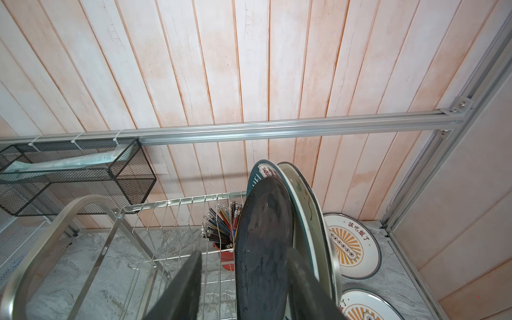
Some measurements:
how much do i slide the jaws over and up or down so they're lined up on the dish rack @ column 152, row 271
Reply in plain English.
Shift it 21.2 cm left and 32.6 cm down.

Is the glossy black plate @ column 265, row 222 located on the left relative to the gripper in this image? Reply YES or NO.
NO

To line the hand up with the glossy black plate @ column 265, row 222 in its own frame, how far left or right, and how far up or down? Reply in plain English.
Shift 2.9 cm right and 7.7 cm down.

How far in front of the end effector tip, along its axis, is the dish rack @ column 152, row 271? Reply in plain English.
Around 20.2 cm to go.

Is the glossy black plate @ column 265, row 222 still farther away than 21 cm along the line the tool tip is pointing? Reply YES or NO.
NO

